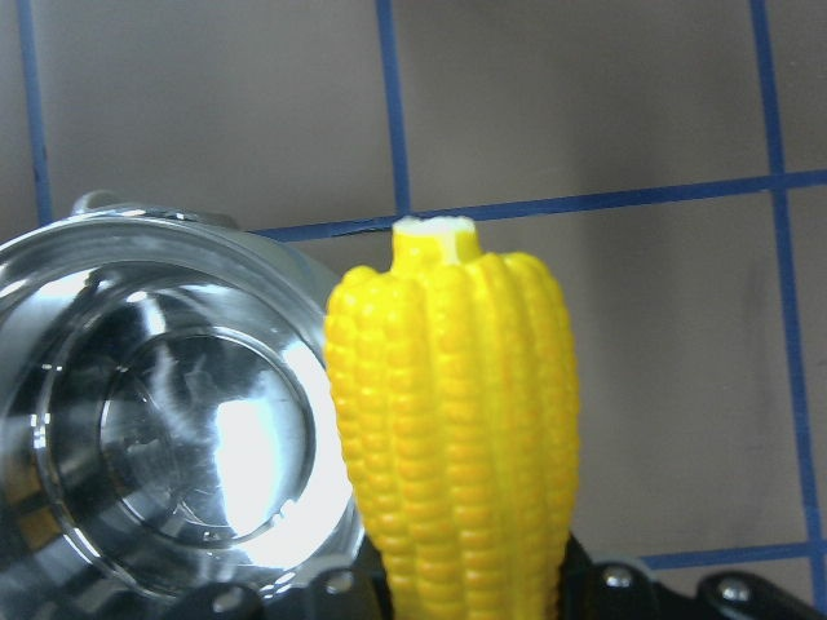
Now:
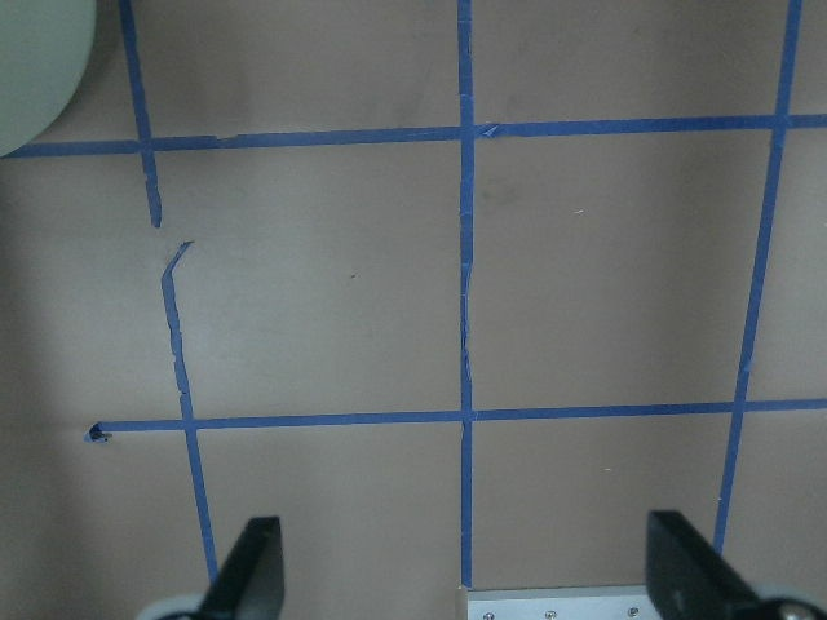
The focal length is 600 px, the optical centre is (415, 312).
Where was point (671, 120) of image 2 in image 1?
out of view
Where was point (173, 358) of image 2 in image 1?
out of view
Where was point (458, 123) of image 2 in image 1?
[808, 535]
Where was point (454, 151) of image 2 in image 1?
[805, 566]
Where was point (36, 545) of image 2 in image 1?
out of view
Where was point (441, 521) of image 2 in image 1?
out of view
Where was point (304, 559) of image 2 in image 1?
out of view
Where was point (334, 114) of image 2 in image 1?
[662, 532]
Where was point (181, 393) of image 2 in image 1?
out of view
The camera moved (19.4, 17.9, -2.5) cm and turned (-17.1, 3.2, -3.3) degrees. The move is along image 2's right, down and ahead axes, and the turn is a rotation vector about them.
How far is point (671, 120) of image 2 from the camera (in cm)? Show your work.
Same point in image 1: out of view, so can't triangulate
Estimated depth ≈ 45.2 cm
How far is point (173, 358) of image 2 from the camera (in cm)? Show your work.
Same point in image 1: out of view, so can't triangulate
Estimated depth ≈ 51.3 cm
